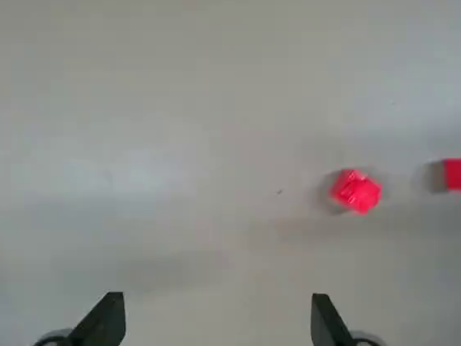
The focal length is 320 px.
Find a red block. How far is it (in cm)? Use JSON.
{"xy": [357, 191], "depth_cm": 29.3}
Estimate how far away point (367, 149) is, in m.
0.328
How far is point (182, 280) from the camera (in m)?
0.369
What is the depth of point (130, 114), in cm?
35.7
